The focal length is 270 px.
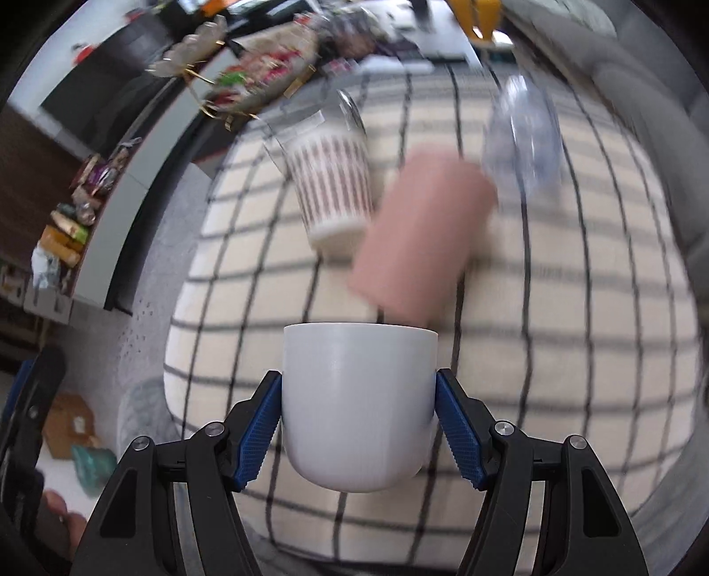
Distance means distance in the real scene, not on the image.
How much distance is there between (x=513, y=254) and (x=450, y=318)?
73mm

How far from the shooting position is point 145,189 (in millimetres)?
1018

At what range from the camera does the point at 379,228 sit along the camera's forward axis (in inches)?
6.11

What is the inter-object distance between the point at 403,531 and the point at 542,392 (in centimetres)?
14.3

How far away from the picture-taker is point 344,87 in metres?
0.29

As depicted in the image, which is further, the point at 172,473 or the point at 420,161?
the point at 420,161

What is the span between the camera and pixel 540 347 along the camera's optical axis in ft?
0.53

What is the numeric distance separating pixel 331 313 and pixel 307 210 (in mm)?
80

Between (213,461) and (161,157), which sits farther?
(161,157)

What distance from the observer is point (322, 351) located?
9.0 cm

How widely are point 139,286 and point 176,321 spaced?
1262mm

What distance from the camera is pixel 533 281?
175 millimetres

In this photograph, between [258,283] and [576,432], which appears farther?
[258,283]

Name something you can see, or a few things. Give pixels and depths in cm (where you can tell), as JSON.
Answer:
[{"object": "white cup", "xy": [357, 407], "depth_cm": 8.6}, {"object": "patterned paper cup", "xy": [332, 185], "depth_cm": 17.6}, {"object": "clear plastic cup", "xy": [523, 133]}, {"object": "pink cup", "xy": [421, 225], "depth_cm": 14.4}, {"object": "table", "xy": [575, 355], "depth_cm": 15.1}]

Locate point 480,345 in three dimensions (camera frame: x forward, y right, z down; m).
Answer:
(0.175, 0.085, 0.028)

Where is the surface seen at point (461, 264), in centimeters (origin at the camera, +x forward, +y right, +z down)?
(15.8, 6.3, -2.5)

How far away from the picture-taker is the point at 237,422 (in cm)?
7.6

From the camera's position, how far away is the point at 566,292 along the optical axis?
164 mm
